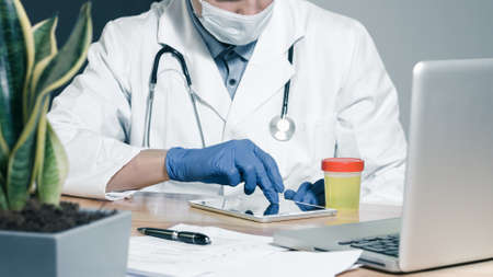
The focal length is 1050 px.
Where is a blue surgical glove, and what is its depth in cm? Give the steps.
Pixel: (228, 166)
Opposite edges: (167, 158), (279, 174)
Apparent size = sqrt((279 - 167)^2 + (174 - 158)^2) = 113 px
Physical size: about 19.5 cm
Distance = focal length * physical size / apparent size = 1050 * 19.5 / 113 = 181.2 cm
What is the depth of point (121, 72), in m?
2.219
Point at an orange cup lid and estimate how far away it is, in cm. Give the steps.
Pixel: (343, 164)
Opposite edges: (322, 164), (364, 164)
Apparent size = 364 - 322 = 42 px
Physical size: about 6.7 cm
Distance = focal length * physical size / apparent size = 1050 * 6.7 / 42 = 167.5 cm
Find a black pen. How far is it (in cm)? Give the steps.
Pixel: (176, 235)
Opposite edges: (137, 230), (210, 241)
Apparent size = sqrt((210 - 137)^2 + (241 - 230)^2) = 74 px
Physical size: about 10.0 cm
Distance = focal length * physical size / apparent size = 1050 * 10.0 / 74 = 141.9 cm
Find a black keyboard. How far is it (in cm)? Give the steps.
Pixel: (377, 244)
Opposite edges: (339, 242), (398, 245)
Apparent size = sqrt((398 - 339)^2 + (245 - 242)^2) = 59 px
Physical size: about 7.8 cm
Distance = focal length * physical size / apparent size = 1050 * 7.8 / 59 = 138.8 cm
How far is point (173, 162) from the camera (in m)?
1.883
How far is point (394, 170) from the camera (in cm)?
207.6
